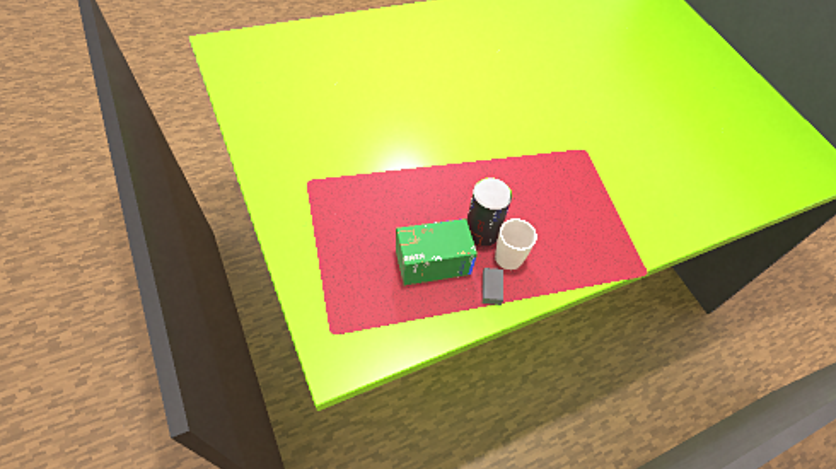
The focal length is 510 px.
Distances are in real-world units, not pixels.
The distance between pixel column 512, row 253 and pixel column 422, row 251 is 0.154 m.
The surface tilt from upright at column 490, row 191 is 90°.
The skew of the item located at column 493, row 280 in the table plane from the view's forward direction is 1°.
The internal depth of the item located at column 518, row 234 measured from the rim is 0.073 m.
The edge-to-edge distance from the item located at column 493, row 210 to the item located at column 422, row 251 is 0.011 m.
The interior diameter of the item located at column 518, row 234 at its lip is 0.059 m.
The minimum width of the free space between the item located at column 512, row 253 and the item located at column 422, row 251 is 0.047 m.
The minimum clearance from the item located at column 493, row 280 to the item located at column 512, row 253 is 0.013 m.
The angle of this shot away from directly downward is 34°.
